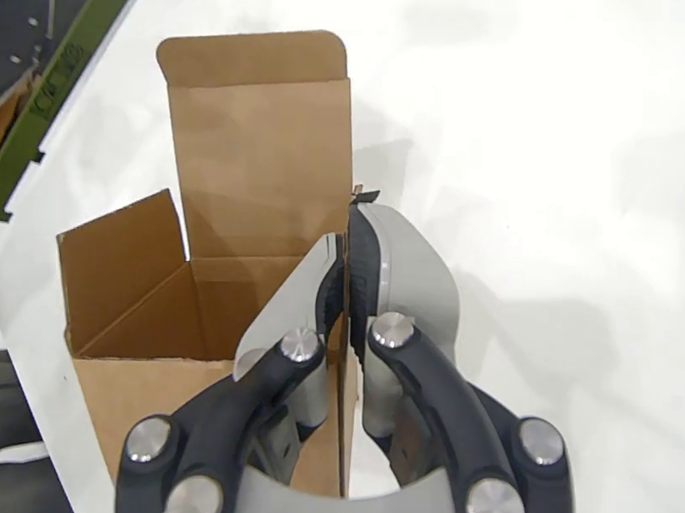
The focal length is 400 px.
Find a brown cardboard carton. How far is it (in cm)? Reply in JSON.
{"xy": [259, 110], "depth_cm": 16.9}
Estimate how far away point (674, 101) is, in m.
0.188
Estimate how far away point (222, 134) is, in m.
0.173
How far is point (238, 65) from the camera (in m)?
0.159
